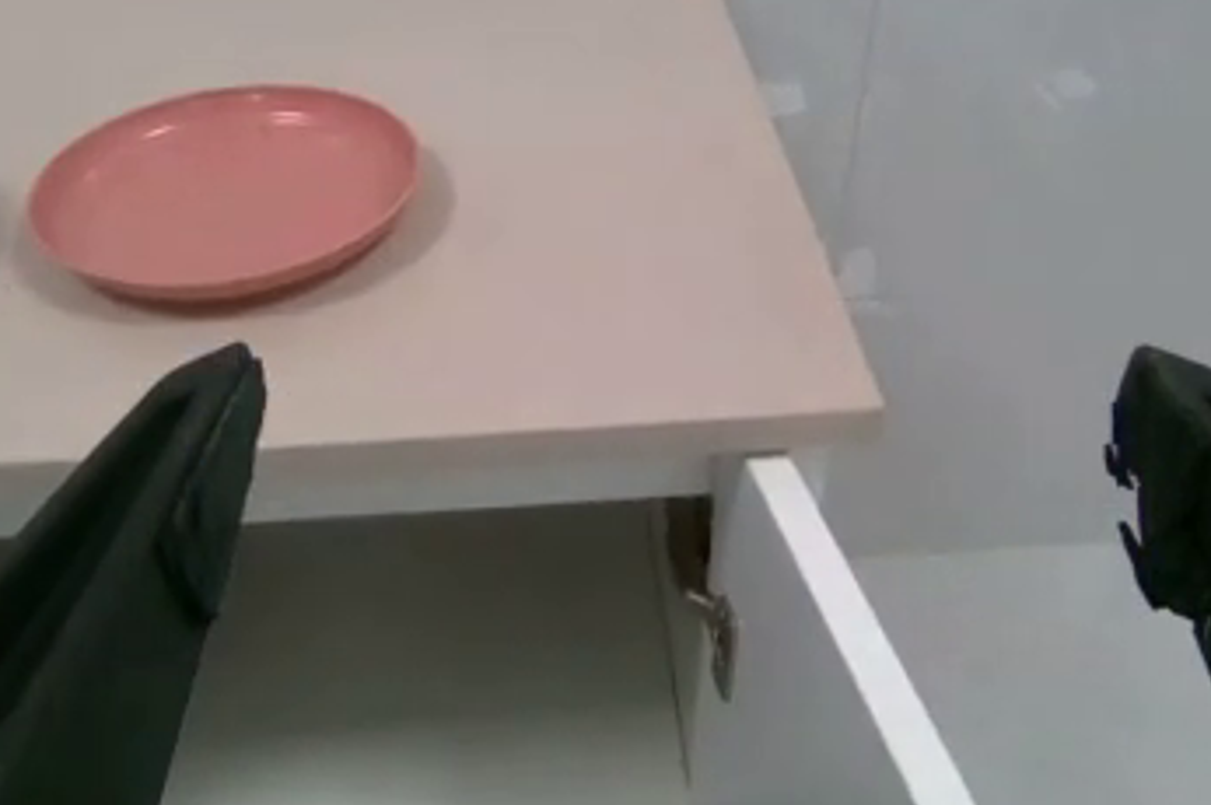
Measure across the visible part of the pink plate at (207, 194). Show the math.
Real size: about 16.5 cm
Edge pixels: (33, 194), (411, 194)
Size in the image = 411 - 33 = 378 px
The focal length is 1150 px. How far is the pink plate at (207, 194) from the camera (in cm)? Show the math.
Distance from the camera = focal length * real size / size in the image = 1150 * 16.5 / 378 = 50.2 cm
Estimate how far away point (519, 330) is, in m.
0.437
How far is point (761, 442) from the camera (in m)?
0.401
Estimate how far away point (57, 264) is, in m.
0.480
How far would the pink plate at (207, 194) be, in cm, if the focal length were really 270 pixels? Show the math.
Distance from the camera = focal length * real size / size in the image = 270 * 16.5 / 378 = 11.8 cm
